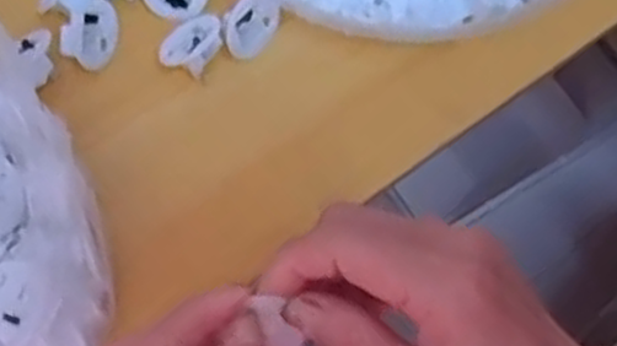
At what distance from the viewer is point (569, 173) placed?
1000mm

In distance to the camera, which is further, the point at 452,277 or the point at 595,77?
the point at 595,77

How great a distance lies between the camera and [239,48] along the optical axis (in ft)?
1.435

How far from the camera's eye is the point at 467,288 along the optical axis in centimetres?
29.1

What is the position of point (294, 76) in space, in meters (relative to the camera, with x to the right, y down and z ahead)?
(-0.008, -0.048, 0.462)

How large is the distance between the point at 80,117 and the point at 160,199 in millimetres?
55

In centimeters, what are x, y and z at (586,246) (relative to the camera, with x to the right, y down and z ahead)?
(27.6, 7.4, 96.0)

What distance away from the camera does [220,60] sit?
1.486 feet

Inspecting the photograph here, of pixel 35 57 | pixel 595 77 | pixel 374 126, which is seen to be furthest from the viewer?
pixel 595 77

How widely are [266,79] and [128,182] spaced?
8.5 cm

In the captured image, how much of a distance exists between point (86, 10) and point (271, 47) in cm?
9.2

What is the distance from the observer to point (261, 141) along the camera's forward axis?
0.461 metres

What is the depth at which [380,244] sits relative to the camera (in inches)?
11.80

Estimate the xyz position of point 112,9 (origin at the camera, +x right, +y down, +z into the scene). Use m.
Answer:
(-0.094, -0.078, 0.435)

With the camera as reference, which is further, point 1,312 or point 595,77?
point 595,77

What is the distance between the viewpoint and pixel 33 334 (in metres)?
0.350

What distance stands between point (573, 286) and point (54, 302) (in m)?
0.708

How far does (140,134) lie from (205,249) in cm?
6.5

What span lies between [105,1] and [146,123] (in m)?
0.061

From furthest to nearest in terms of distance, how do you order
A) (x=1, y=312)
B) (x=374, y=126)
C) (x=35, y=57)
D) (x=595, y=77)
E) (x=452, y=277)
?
(x=595, y=77) → (x=374, y=126) → (x=35, y=57) → (x=1, y=312) → (x=452, y=277)

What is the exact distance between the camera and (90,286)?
37.6cm

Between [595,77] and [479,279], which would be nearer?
[479,279]

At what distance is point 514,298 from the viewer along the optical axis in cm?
30.5
